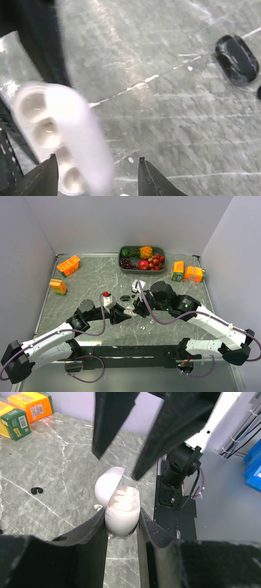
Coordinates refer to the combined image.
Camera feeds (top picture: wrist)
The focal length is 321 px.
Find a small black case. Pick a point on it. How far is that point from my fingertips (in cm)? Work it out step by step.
Where the fingertips would meet: at (96, 167), depth ≈ 14.9 cm
Small black case: at (237, 58), depth ≈ 39.4 cm
Forward = object depth - fingertip depth = 39.4 - 14.9 = 24.5 cm
Right of the fingertips ≈ 16.6 cm
Down from the fingertips ≈ -10.4 cm
Straight-line distance = √(forward² + right² + down²) = √(24.5² + 16.6² + (-10.4)²) = 31.4 cm
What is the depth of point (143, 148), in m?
0.411
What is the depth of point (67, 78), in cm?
16.3
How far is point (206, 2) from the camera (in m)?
0.427
